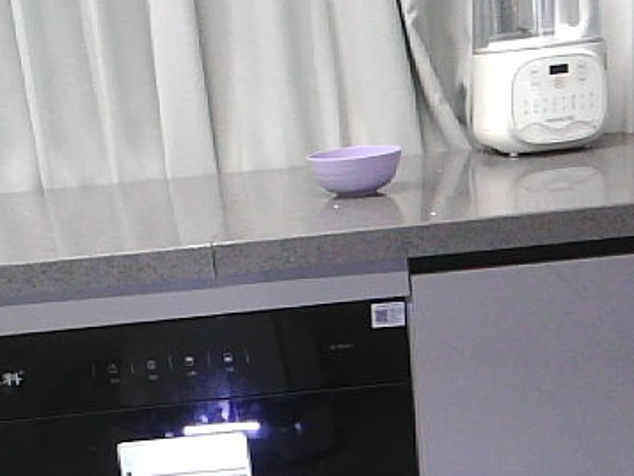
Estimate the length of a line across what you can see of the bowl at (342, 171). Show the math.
Real size ≈ 11.3 cm
Edge pixels: (313, 171), (395, 171)
Size in the image = 395 - 313 = 82 px
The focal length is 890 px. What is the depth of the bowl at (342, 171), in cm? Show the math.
Distance = focal length · real size / size in the image = 890 · 11.3 / 82 = 122.6 cm
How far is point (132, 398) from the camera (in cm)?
111.0
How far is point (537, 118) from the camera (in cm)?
141.8
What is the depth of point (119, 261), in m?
1.037
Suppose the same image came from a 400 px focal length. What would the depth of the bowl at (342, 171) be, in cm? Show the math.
Distance = focal length · real size / size in the image = 400 · 11.3 / 82 = 55.1 cm
